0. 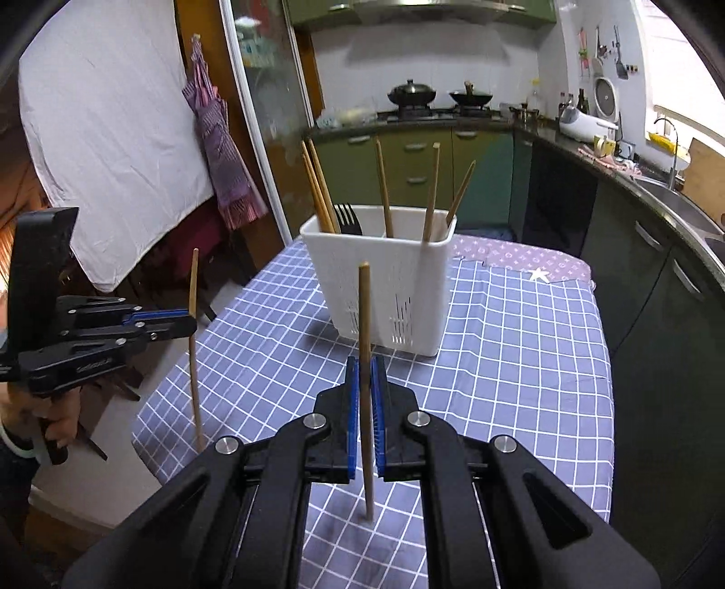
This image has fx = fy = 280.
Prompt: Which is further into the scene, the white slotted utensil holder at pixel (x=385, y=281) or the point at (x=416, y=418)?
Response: the white slotted utensil holder at pixel (x=385, y=281)

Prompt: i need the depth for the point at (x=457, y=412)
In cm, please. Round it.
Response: 26cm

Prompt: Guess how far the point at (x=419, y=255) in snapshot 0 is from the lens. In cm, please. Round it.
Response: 22cm

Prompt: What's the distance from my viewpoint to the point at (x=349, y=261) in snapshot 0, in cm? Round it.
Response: 26cm

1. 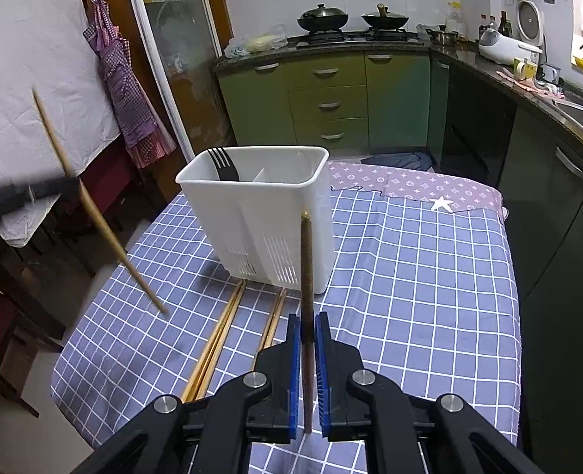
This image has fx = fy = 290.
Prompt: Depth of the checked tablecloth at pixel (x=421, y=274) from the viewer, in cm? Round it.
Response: 32cm

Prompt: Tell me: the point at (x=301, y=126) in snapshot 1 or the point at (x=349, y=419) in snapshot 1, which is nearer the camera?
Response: the point at (x=349, y=419) in snapshot 1

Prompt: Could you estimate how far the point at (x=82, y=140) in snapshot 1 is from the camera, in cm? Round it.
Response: 92cm

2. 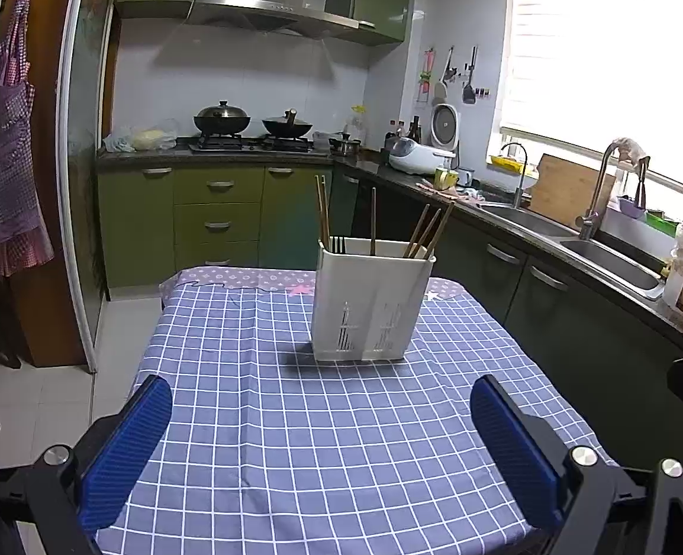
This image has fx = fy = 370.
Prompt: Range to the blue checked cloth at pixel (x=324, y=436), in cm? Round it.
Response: 37cm

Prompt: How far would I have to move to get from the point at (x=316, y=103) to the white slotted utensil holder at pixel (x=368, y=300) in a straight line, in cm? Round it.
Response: 225cm

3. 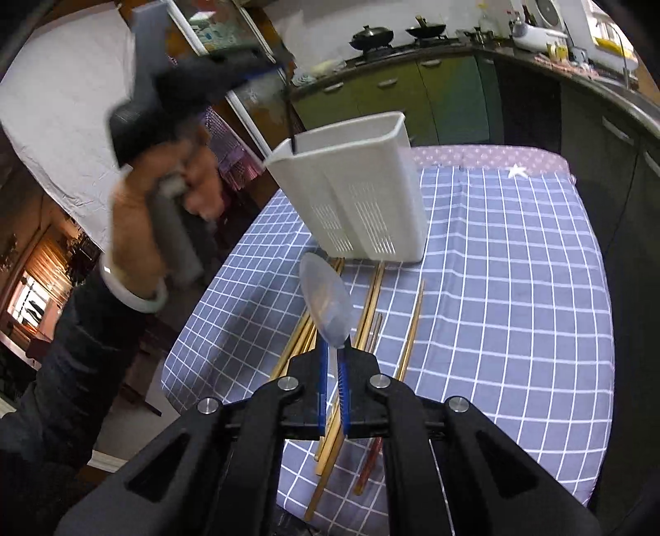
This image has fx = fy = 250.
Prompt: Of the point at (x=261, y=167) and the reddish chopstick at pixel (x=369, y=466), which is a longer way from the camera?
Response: the point at (x=261, y=167)

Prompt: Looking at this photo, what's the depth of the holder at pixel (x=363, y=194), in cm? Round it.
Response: 23cm

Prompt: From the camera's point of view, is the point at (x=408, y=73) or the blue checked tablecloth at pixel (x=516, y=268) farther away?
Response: the point at (x=408, y=73)

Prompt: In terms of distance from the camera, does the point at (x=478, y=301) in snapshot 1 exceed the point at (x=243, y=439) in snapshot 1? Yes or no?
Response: yes

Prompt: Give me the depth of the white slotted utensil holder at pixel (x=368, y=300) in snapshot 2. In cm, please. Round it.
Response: 46cm

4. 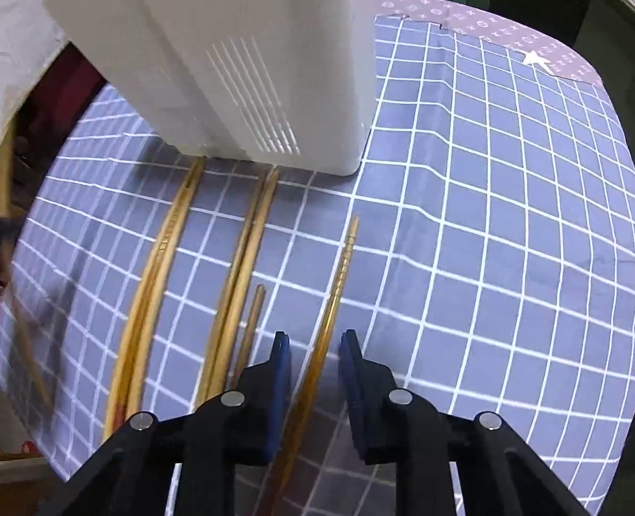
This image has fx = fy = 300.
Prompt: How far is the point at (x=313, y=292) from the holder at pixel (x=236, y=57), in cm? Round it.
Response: 11cm

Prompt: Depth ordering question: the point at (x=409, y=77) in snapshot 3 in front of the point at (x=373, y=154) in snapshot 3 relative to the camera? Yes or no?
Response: no

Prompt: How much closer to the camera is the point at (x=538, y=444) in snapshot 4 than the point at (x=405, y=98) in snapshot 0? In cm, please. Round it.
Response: 131cm

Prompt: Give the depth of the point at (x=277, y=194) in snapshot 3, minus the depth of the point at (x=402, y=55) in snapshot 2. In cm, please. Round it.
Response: -149cm

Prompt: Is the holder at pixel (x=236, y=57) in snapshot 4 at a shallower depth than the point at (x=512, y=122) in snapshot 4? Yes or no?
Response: yes

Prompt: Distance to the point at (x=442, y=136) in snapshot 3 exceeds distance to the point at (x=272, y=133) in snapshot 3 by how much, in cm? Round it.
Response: 19cm

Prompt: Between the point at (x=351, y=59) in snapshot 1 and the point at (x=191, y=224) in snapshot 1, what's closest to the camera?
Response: the point at (x=191, y=224) in snapshot 1

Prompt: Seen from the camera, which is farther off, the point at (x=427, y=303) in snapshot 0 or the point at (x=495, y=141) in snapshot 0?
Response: the point at (x=495, y=141) in snapshot 0

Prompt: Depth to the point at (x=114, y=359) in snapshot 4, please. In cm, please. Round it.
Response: 16cm

